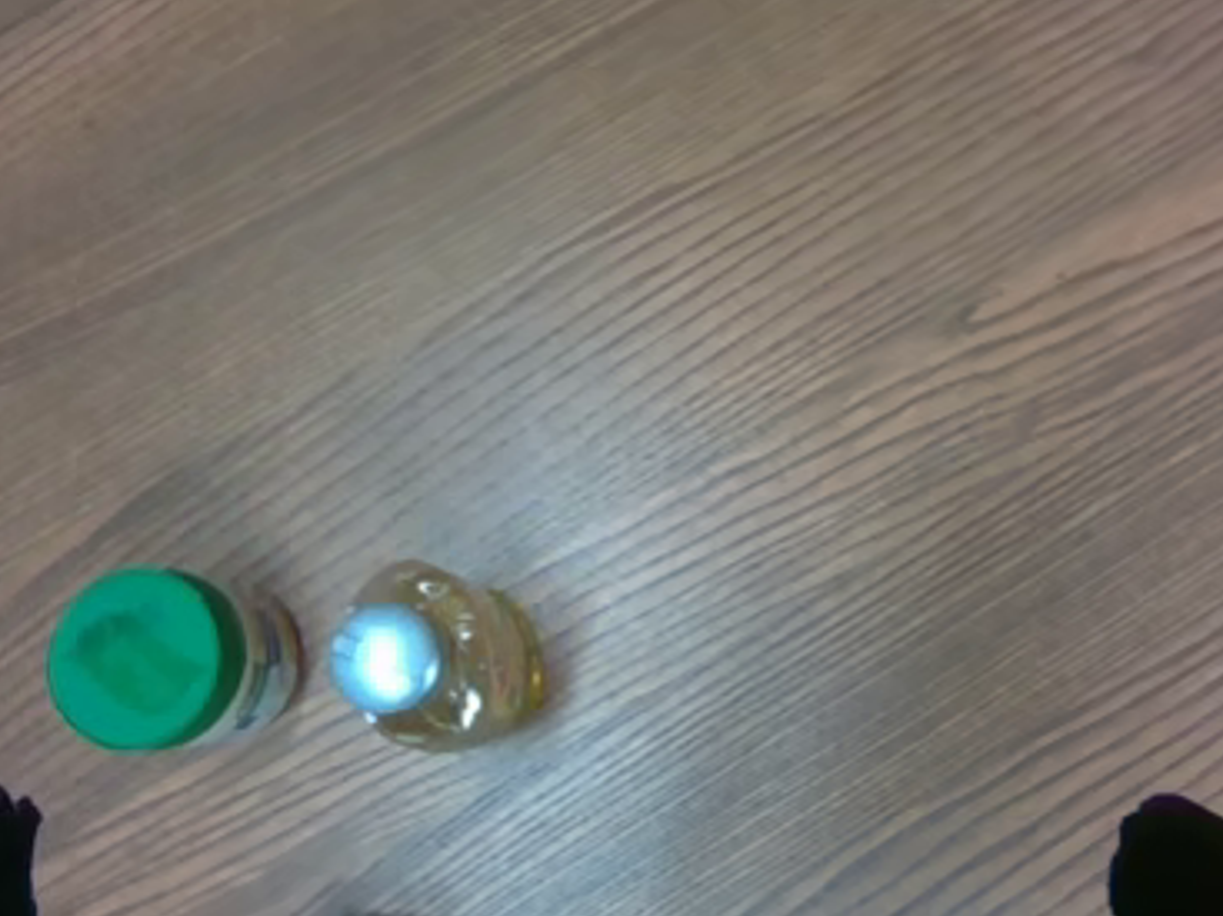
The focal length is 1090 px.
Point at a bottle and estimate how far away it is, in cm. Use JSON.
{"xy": [168, 651], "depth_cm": 38.7}
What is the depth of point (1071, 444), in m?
0.460
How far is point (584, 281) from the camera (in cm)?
49.2
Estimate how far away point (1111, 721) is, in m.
0.437
